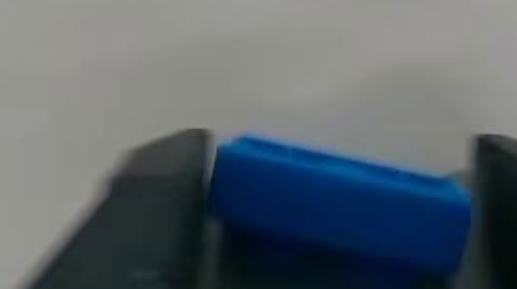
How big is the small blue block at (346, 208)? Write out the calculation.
Real size: about 3.3 cm
Edges: (212, 181), (467, 233)
Apparent size = sqrt((467 - 212)^2 + (233 - 181)^2) = 260 px
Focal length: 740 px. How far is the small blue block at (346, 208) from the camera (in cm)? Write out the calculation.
Distance from the camera = focal length * real size / apparent size = 740 * 3.3 / 260 = 9.4 cm
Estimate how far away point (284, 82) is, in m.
0.111
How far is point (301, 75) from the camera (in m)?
0.112
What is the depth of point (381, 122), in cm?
10.7
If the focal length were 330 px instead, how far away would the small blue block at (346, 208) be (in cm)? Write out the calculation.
Distance from the camera = focal length * real size / apparent size = 330 * 3.3 / 260 = 4.2 cm
